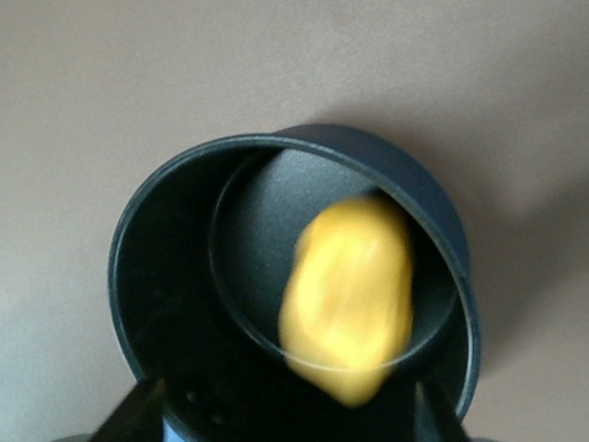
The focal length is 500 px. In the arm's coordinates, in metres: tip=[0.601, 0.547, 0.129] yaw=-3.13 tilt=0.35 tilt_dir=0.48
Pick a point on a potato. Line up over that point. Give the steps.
Potato: pixel (349, 299)
Going straight down, the gripper lands at: (351, 305)
Error right in the image ~ -0.002 m
Error up in the image ~ 0.003 m
Image right, in the arm's axes = (cos(yaw), sin(yaw)) = (cos(-3.13), sin(-3.13)) = (-1.000, -0.012)
Image up, in the arm's axes = (-sin(yaw), cos(yaw)) = (0.012, -1.000)
Move = error right * image right + error up * image up = -0.002 * (-1.000, -0.012) + 0.003 * (0.012, -1.000) = (0.002, -0.003) m
Target = tip + move = (0.601, 0.547) + (0.002, -0.003) = (0.603, 0.544) m
Length of the move = sqrt(0.002**2 + (-0.003)**2) = 0.004 m
Lined up before the move (within 0.02 m)? 0.004 < 0.02, so yes
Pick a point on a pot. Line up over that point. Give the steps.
Pot: pixel (171, 332)
Going straight down, the gripper lands at: (351, 305)
Error right in the image ~ -0.097 m
Error up in the image ~ -0.027 m
Image right, in the arm's axes = (cos(yaw), sin(yaw)) = (cos(-3.13), sin(-3.13)) = (-1.000, -0.012)
Image up, in the arm's axes = (-sin(yaw), cos(yaw)) = (0.012, -1.000)
Move = error right * image right + error up * image up = -0.097 * (-1.000, -0.012) + (-0.027) * (0.012, -1.000) = (0.097, 0.028) m
Target = tip + move = (0.601, 0.547) + (0.097, 0.028) = (0.698, 0.575) m
Length of the move = sqrt(0.097**2 + 0.028**2) = 0.101 m
Lined up before the move (within 0.02 m)? 0.101 >= 0.02, so no
